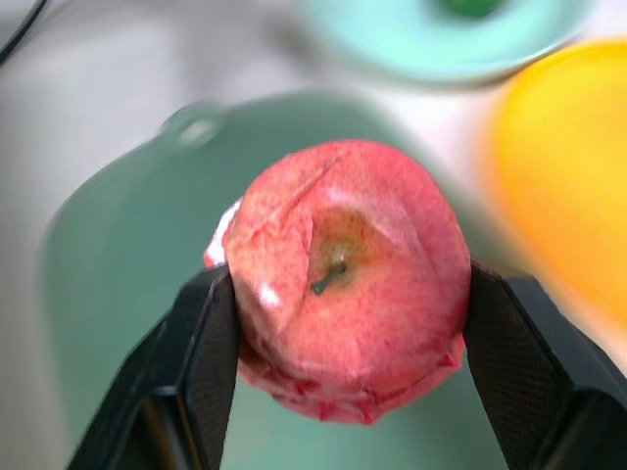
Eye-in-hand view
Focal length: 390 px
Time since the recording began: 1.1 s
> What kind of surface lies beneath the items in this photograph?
A whitish surface
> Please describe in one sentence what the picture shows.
A dark two-fingered gripper holds a pinkish-red, apple-like object with a short stem above a green mat or board, with a yellow-orange item and a light teal dish blurred nearby.
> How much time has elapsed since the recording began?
1.1 s
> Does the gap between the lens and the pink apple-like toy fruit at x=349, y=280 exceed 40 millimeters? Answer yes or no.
Yes
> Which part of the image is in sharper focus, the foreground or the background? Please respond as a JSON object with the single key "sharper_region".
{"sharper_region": "foreground"}
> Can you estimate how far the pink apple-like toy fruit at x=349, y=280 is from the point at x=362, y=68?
206 millimeters
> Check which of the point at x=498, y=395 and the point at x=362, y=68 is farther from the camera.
The point at x=362, y=68
